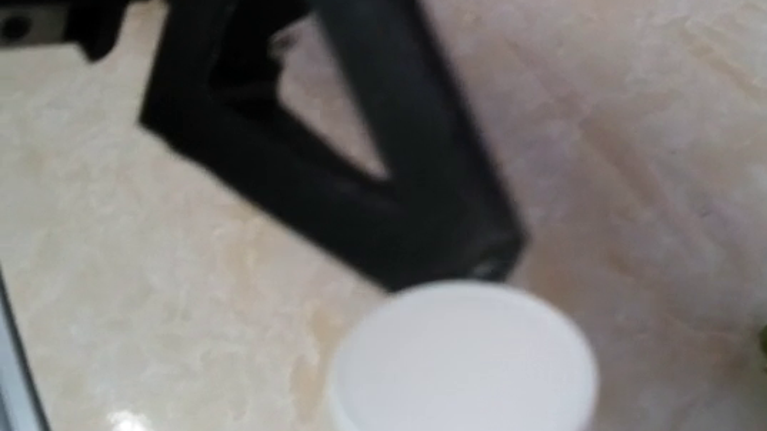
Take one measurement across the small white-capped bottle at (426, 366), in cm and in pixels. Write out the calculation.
Real span ≈ 2.7 cm
Endpoints: (330, 366), (597, 366)
Apparent span = 597 - 330 = 267 px
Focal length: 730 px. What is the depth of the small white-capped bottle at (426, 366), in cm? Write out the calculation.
Distance = focal length * real span / apparent span = 730 * 2.7 / 267 = 7.4 cm
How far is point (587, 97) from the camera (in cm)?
37.3
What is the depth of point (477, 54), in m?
0.40
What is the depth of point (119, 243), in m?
0.34
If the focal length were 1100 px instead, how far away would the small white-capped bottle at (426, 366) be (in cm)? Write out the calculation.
Distance = focal length * real span / apparent span = 1100 * 2.7 / 267 = 11.1 cm
